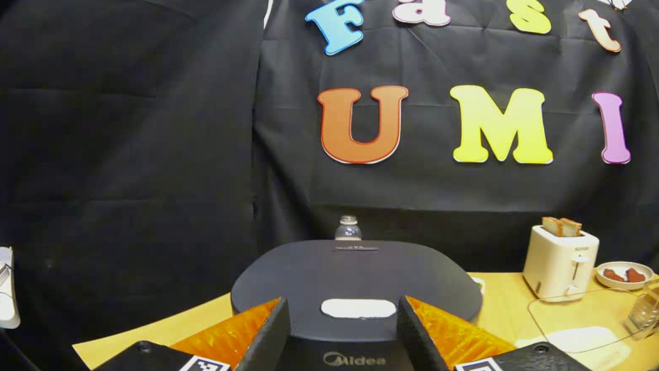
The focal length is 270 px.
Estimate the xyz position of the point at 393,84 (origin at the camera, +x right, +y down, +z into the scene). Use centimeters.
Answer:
(22.2, -41.0, 87.0)

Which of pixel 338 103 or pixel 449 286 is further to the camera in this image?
pixel 338 103

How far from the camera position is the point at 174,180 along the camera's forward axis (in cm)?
74.7

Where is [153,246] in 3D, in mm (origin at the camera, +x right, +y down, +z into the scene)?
(-557, 213, 684)

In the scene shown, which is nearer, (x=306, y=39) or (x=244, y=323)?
(x=244, y=323)

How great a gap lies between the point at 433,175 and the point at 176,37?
104.0cm

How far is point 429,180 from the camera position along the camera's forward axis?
2.676ft

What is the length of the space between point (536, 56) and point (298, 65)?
3.060 feet

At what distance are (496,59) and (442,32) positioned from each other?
0.792 ft

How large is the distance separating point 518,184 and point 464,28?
0.692 metres

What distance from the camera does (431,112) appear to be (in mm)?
825

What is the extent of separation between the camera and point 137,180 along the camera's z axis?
650 millimetres

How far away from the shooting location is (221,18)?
2.609 feet

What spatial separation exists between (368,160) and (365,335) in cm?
77.3

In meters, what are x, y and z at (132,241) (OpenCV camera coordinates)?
(-0.604, 0.190, 0.630)

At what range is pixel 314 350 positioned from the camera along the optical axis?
0.138 m

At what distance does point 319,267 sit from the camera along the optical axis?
252 millimetres

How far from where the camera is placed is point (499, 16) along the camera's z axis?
2.273 feet

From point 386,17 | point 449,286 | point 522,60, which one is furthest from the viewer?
point 386,17

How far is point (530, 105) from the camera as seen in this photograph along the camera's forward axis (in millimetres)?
681

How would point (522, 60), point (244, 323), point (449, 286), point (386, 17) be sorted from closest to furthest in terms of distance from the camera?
1. point (244, 323)
2. point (449, 286)
3. point (522, 60)
4. point (386, 17)

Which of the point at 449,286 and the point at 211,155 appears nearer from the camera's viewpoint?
the point at 449,286

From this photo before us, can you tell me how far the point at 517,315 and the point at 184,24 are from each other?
1344 mm
